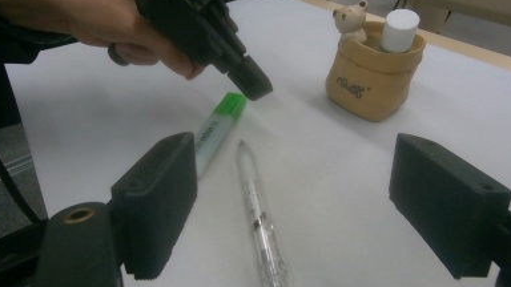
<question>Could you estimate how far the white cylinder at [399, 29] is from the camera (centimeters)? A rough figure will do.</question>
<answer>about 23 centimeters</answer>
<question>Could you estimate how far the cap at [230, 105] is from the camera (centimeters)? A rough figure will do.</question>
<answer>about 30 centimeters</answer>
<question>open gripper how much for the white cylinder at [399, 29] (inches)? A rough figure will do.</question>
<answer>about 1 inch</answer>
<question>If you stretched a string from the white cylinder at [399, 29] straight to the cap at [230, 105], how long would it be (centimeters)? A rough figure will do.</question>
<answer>about 17 centimeters</answer>
